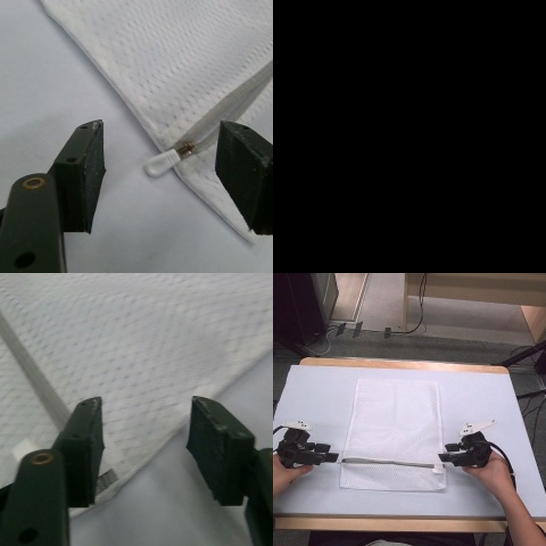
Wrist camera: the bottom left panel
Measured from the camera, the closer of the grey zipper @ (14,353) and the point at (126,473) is the point at (126,473).
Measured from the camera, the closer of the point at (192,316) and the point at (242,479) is the point at (242,479).
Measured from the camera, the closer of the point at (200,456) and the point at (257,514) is the point at (257,514).
